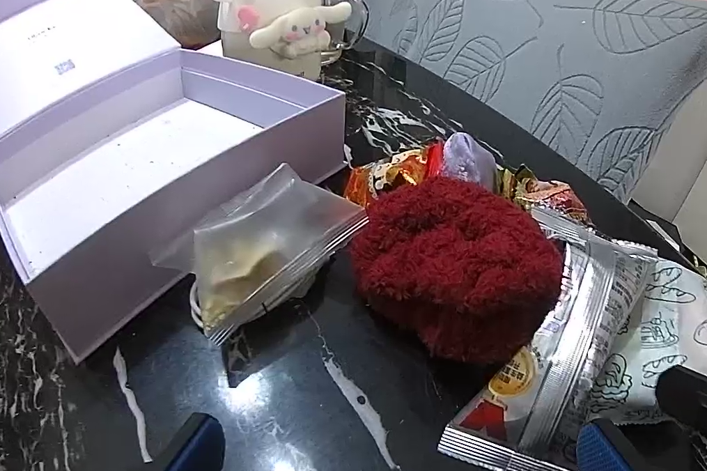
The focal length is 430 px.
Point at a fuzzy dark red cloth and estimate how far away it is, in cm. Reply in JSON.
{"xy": [455, 268], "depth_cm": 16.0}
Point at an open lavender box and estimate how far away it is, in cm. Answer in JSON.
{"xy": [155, 157], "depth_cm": 29.2}
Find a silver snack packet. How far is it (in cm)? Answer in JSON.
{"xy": [566, 366], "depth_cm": 15.2}
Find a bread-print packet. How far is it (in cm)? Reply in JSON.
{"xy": [671, 338], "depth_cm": 17.6}
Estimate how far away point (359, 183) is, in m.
0.241
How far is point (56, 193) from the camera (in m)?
0.257
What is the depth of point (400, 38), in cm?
56.0
